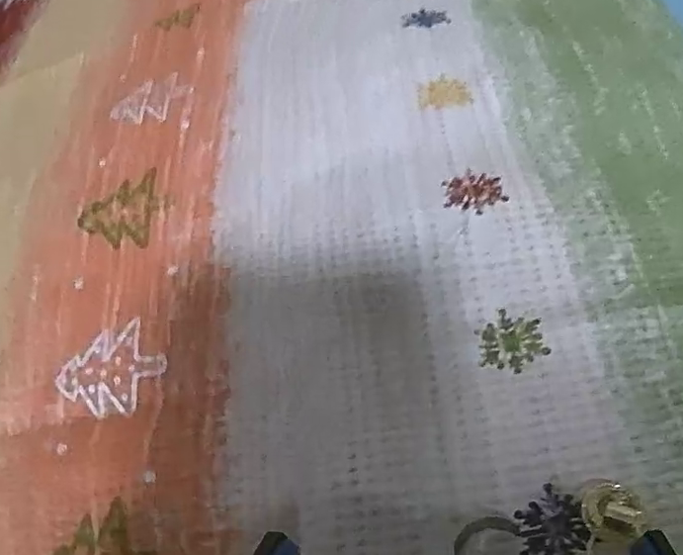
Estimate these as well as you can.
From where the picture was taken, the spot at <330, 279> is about 19.8 centimetres away.
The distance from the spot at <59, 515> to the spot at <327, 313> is 10.7 centimetres.
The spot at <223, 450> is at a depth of 16.9 centimetres.
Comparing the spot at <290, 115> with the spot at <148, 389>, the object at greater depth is the spot at <290, 115>.
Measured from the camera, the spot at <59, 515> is 16.5 centimetres away.
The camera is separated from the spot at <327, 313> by 19.1 centimetres.
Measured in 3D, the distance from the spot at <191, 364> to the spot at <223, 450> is 3.2 centimetres.
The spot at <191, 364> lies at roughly 18.9 centimetres from the camera.
